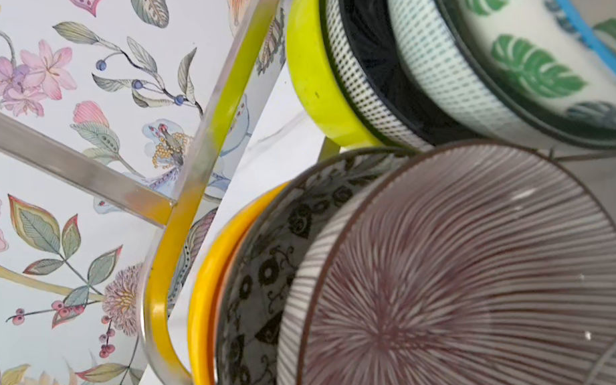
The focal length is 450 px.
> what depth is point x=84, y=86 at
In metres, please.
about 0.500 meters
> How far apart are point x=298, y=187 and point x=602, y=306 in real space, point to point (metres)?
about 0.098 meters
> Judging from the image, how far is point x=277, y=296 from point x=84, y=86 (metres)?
about 0.442 meters
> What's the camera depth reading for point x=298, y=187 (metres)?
about 0.139 meters
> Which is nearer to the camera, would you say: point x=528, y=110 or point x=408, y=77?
point x=528, y=110
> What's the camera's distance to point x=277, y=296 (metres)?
about 0.179 meters
